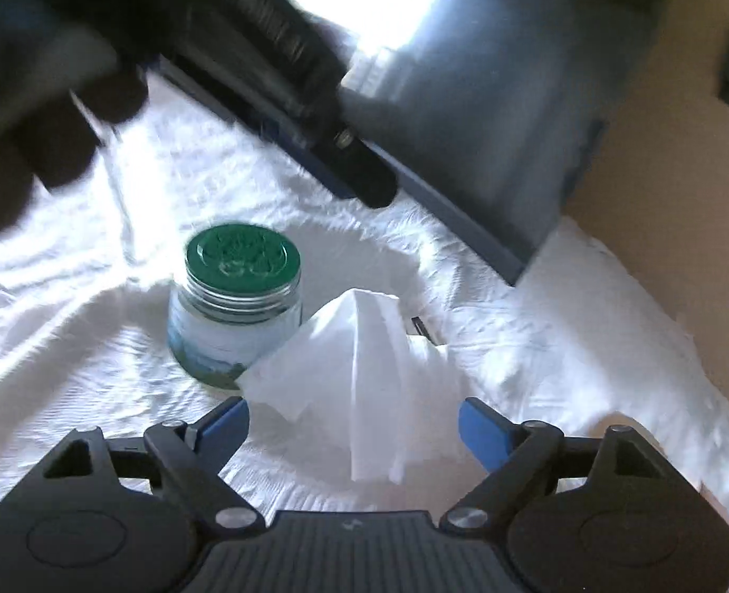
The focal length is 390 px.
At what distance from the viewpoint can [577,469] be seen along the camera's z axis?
7.5 cm

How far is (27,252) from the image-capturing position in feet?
0.802

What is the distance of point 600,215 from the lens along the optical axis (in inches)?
12.16

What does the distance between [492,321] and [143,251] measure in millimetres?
280

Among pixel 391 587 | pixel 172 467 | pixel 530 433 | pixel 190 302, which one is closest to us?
pixel 391 587

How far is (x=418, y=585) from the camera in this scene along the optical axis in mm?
42

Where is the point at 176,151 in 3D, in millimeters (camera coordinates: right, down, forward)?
(-196, -154, 364)

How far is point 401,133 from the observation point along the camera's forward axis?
1.008 ft

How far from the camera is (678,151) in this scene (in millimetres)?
237

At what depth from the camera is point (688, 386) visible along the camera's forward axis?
231mm

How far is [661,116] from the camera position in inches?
9.48

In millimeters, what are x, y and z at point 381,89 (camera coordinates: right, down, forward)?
(16, -184, 318)

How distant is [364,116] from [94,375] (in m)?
0.304

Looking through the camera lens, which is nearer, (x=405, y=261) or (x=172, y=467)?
(x=172, y=467)

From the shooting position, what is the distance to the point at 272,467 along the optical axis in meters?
0.193

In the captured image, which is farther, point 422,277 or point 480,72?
point 422,277

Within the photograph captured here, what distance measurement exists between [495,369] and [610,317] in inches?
4.01

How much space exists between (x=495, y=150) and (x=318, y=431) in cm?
20.9

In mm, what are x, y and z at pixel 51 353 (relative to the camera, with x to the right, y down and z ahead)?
(-199, 35, 193)

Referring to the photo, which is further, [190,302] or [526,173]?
[526,173]

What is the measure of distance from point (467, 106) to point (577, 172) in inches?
3.84

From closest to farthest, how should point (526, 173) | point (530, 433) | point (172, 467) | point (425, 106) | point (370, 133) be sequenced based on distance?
point (172, 467) → point (530, 433) → point (526, 173) → point (425, 106) → point (370, 133)

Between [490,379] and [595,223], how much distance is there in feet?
0.597
